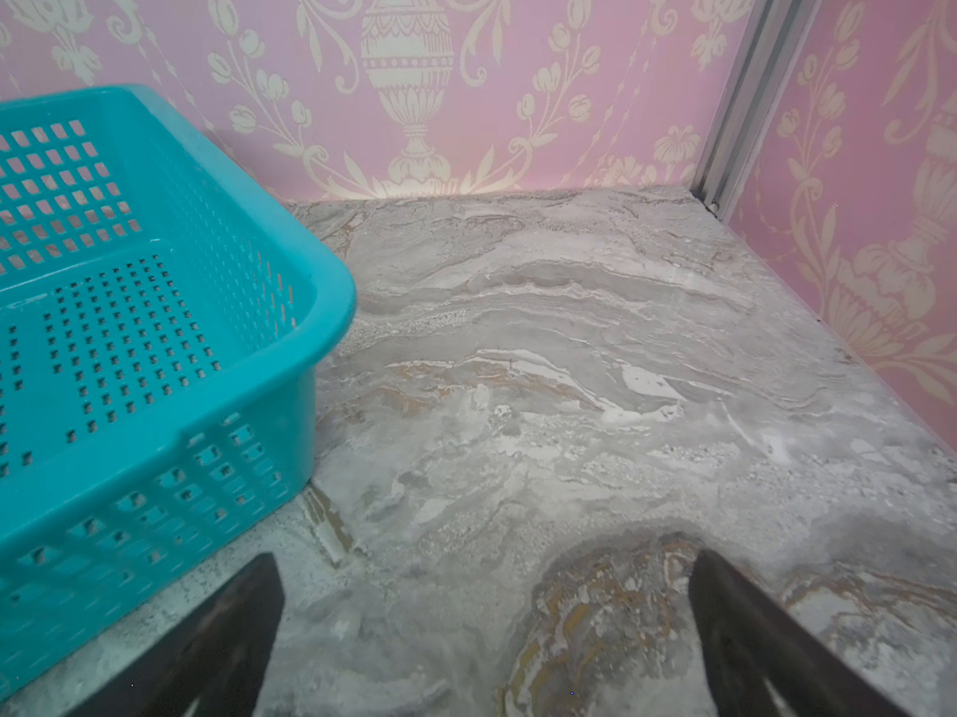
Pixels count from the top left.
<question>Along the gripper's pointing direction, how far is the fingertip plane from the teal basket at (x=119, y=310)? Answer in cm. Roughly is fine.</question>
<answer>21 centimeters</answer>
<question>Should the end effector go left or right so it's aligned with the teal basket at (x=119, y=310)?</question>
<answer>left</answer>
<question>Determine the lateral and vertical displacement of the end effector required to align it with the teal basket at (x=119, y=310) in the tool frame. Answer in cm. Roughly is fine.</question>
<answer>left 26 centimeters, down 3 centimeters</answer>
